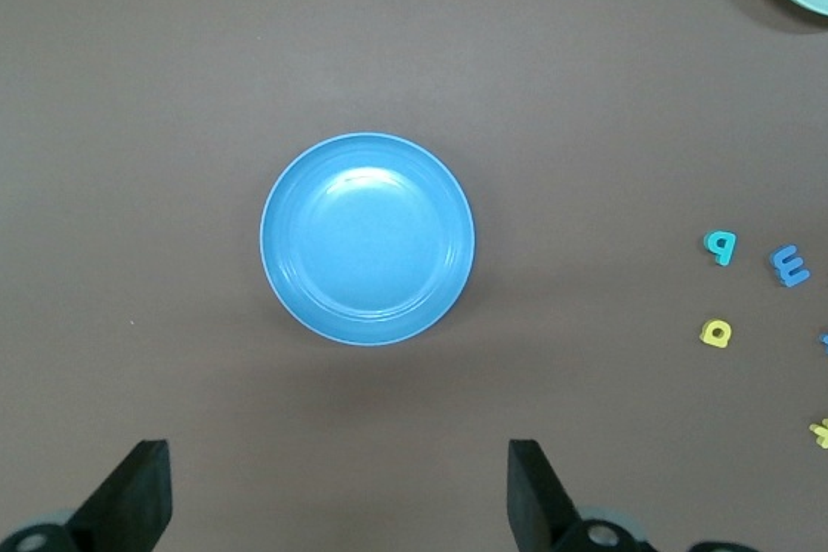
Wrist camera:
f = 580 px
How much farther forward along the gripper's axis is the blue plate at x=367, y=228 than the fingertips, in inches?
around 15.3 in
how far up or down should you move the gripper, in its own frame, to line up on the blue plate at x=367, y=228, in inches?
1.4 in up
